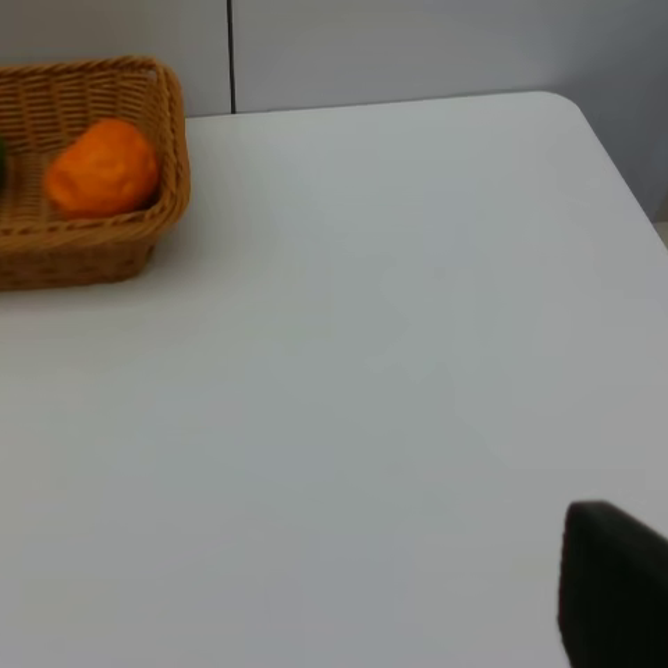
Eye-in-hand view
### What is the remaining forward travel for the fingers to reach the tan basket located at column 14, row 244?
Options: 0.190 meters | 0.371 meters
0.371 meters

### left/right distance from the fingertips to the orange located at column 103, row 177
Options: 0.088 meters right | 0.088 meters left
0.088 meters left

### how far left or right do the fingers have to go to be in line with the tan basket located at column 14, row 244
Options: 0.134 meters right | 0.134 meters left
0.134 meters left

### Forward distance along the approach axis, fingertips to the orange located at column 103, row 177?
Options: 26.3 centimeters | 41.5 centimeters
41.5 centimeters

